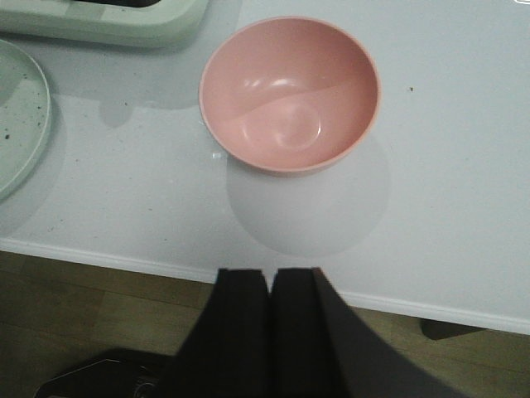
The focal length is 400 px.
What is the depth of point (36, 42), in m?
0.395
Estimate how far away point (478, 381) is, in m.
0.927
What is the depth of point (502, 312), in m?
0.291
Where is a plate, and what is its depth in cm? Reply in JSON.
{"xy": [25, 90], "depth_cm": 37.3}
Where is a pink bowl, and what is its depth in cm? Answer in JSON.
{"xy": [290, 89], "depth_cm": 35.7}
